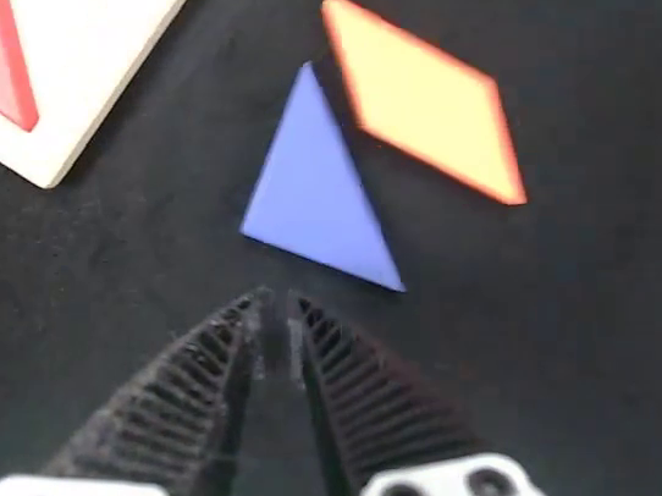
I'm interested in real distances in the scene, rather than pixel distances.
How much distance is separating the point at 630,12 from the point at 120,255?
153 mm

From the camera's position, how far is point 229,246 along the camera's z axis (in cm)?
15.3

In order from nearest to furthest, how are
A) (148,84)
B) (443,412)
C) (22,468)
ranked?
(443,412)
(148,84)
(22,468)

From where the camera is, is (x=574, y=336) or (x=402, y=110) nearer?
(x=402, y=110)

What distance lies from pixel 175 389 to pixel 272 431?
81mm

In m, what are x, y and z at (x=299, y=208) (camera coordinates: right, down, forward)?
(-0.009, -0.011, 0.151)

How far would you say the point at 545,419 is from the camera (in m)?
0.179

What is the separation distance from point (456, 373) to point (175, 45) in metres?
0.123

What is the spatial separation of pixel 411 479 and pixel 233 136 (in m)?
0.099

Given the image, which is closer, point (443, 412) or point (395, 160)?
point (443, 412)

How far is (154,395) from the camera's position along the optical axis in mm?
95

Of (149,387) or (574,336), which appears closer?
(149,387)

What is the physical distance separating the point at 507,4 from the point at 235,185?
0.086 metres

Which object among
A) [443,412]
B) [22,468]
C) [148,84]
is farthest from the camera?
[22,468]

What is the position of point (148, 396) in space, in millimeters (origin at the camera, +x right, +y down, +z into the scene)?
(-31, 25, 95)

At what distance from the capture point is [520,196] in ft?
0.523

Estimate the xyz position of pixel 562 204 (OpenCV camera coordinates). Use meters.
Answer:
(0.066, -0.013, 0.162)

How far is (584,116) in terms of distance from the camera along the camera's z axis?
15.6cm

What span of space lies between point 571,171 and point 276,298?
0.299 feet

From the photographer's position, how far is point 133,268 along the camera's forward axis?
15.2 centimetres

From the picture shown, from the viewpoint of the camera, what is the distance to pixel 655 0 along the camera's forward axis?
0.494 feet

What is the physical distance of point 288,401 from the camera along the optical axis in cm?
16.8

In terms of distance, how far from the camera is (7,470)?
16.2 centimetres
